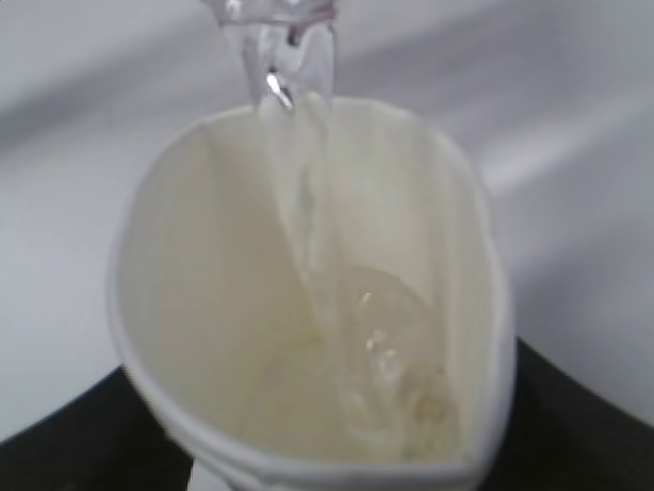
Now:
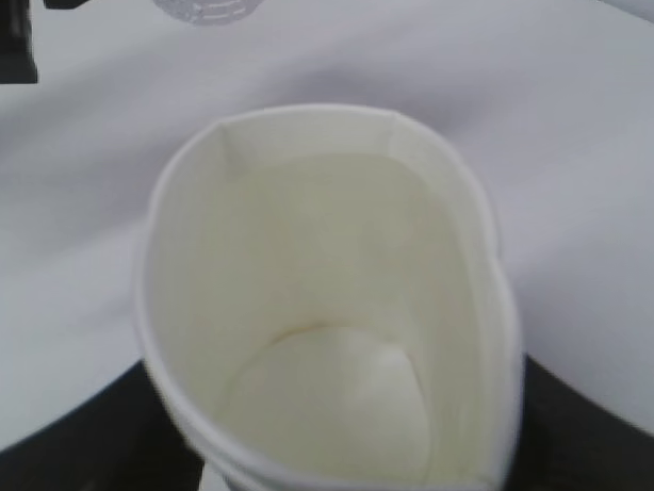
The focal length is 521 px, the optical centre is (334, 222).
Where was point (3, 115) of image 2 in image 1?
[126, 62]
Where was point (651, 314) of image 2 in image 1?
out of view
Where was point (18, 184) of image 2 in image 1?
[143, 127]
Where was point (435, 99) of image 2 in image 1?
[568, 37]
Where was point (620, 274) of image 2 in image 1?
out of view
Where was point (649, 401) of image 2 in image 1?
out of view
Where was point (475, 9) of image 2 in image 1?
out of view
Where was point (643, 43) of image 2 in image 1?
out of view
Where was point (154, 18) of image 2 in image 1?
out of view
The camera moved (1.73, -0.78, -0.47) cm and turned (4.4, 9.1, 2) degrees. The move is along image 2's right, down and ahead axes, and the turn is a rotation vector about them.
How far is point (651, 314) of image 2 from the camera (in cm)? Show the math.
Match in image 1: out of view, so can't triangulate
Depth ≈ 21.4 cm
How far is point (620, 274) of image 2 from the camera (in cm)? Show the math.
Match in image 1: out of view, so can't triangulate
Depth ≈ 22.9 cm
